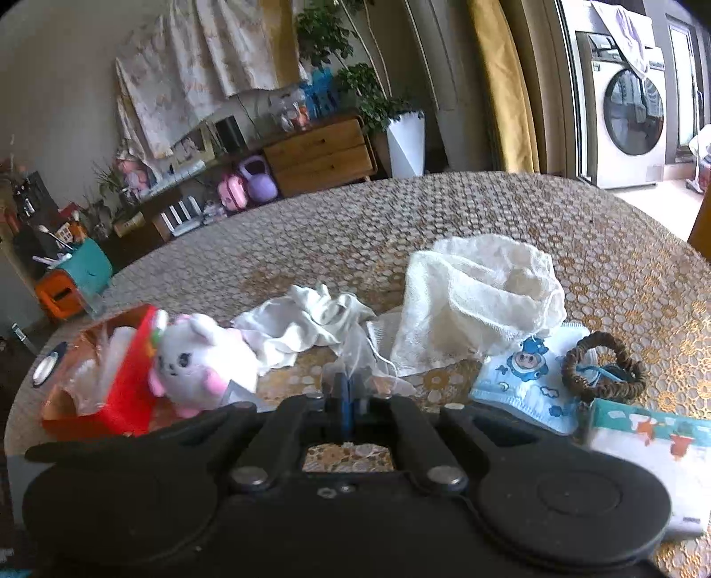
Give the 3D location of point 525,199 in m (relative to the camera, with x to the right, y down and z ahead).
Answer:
(0.257, -0.150, 0.418)

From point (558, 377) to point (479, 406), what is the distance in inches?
2.65

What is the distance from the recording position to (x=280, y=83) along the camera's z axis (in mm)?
1483

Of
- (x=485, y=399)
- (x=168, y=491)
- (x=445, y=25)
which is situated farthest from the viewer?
(x=445, y=25)

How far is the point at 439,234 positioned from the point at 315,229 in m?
0.210

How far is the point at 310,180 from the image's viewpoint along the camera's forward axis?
5.362 feet

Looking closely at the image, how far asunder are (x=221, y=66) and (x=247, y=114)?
374 mm

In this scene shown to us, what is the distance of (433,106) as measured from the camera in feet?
4.721

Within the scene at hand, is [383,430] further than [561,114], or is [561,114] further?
[561,114]

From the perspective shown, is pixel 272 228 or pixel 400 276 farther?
pixel 272 228

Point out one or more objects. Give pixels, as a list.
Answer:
- mesh teabag [356, 356]

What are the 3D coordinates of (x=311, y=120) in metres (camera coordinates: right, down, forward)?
(-0.206, -1.001, 1.616)

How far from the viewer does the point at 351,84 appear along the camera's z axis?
1.441 m

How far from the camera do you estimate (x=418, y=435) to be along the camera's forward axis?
0.234 ft

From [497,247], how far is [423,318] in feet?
0.404

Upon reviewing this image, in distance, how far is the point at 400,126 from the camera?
4.763 ft

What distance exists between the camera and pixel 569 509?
40 mm

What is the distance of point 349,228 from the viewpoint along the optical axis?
1.628 feet
